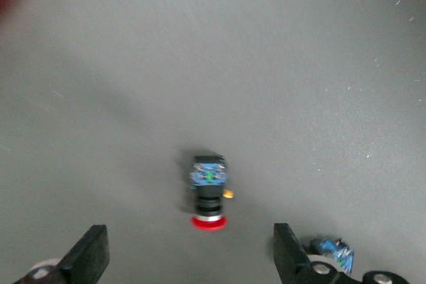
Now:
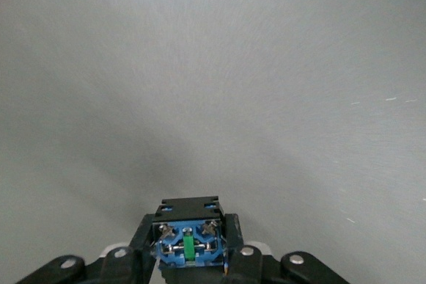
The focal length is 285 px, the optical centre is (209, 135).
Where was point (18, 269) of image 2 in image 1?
[69, 213]
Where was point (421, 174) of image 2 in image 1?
[367, 140]
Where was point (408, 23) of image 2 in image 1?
[364, 38]
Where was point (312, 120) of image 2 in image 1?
[299, 101]
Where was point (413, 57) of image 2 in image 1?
[366, 61]
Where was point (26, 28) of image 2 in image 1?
[89, 21]
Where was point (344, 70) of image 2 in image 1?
[322, 67]
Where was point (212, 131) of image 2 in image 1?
[229, 107]
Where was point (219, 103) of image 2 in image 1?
[236, 87]
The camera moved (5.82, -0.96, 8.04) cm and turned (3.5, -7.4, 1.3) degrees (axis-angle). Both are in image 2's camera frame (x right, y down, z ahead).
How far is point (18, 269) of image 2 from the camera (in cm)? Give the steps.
Same point in image 1: (69, 213)
Lens distortion: small
Corrected for the turn = (69, 213) rotated by (-3.5, 7.4, -1.3) degrees = (112, 230)
Disparity in x = 112 - 18 = 94 px
Pixels from centre = 112 - 209 = -97 px
Depth = (focal length * move right - pixels from centre * move ahead) / disparity = (285 * 5.82 - (-97) * 8.04) / 94 = (1658.7 - (-779.88)) / 94 = 2438.58 / 94 = 25.9 cm
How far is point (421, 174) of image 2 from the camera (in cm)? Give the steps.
Same point in image 1: (367, 140)
Lens distortion: small
Corrected for the turn = (367, 140) rotated by (-3.5, 7.4, -1.3) degrees = (420, 154)
Disparity in y = 154 - 174 = -20 px
Pixels from centre = 154 - 135 = 19 px
Depth = (focal length * move down - pixels from centre * move ahead) / disparity = (285 * (-0.96) - 19 * 8.04) / (-20) = (-273.6 - 152.76) / (-20) = -426.36 / (-20) = 21.3 cm
